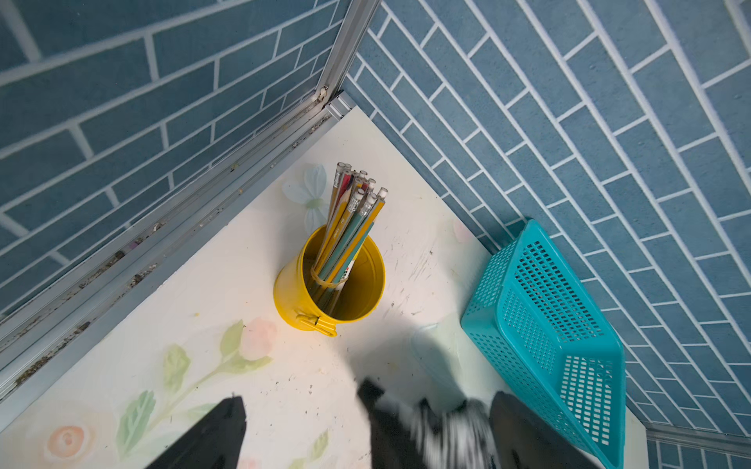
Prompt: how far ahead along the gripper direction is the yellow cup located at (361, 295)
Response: The yellow cup located at (361, 295) is 0.18 metres ahead.

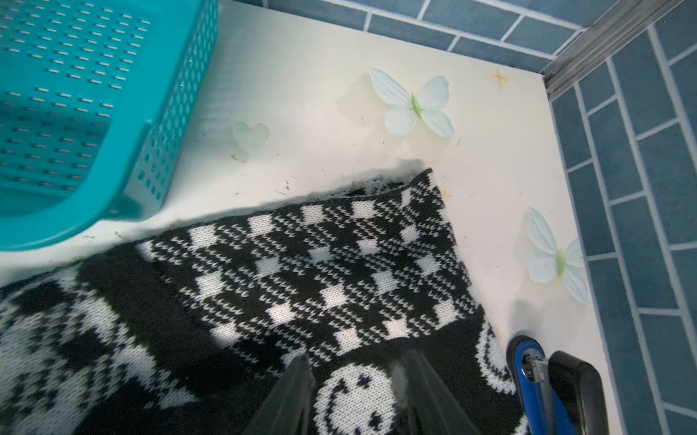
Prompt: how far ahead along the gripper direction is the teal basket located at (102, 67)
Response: The teal basket located at (102, 67) is 0.19 metres ahead.

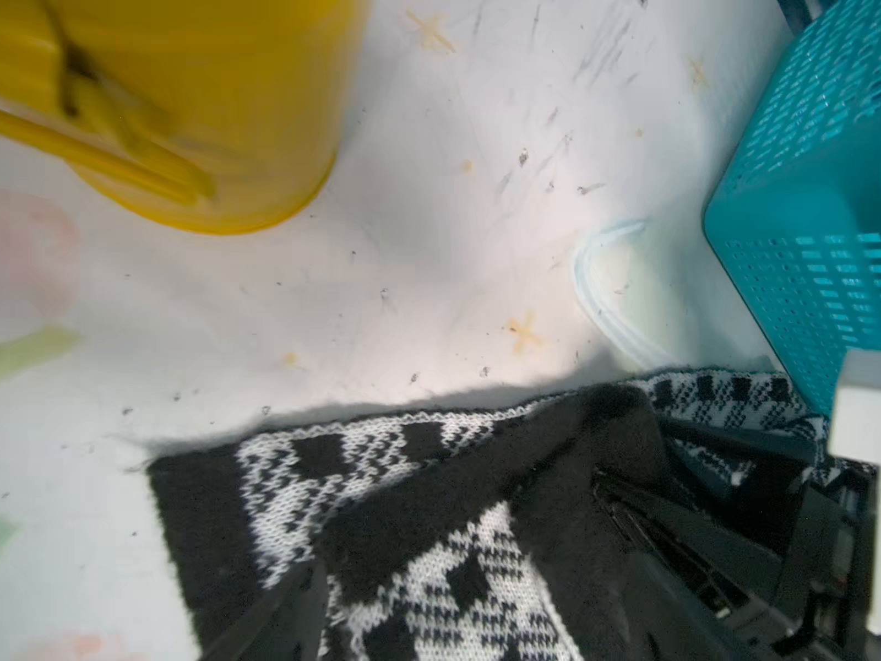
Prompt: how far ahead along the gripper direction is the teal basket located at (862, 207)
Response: The teal basket located at (862, 207) is 0.12 metres ahead.

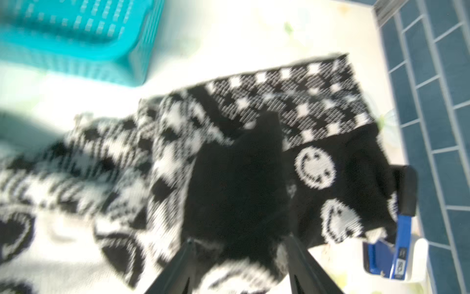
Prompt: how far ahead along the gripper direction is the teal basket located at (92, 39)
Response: The teal basket located at (92, 39) is 0.23 metres ahead.

